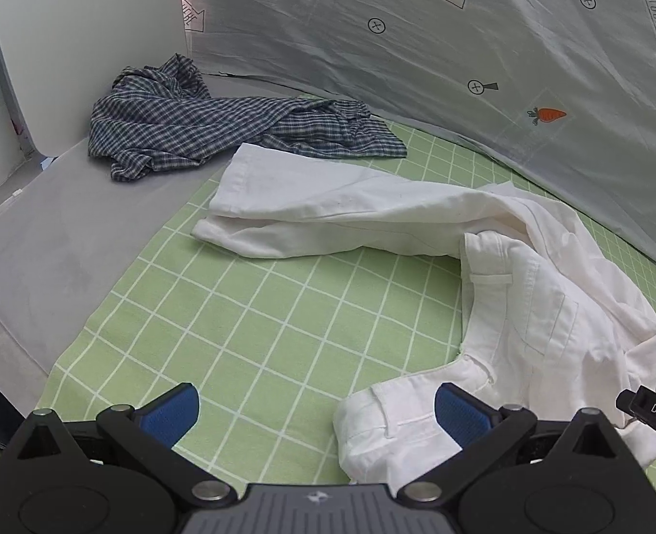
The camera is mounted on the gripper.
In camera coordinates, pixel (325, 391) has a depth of 28.0 centimeters.
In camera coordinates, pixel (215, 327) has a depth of 30.1 centimeters.
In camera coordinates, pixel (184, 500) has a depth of 5.2 centimeters.
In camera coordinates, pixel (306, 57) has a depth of 58.2 centimeters.
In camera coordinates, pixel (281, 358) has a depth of 29.3 centimeters.
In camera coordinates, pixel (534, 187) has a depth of 56.1 centimeters.
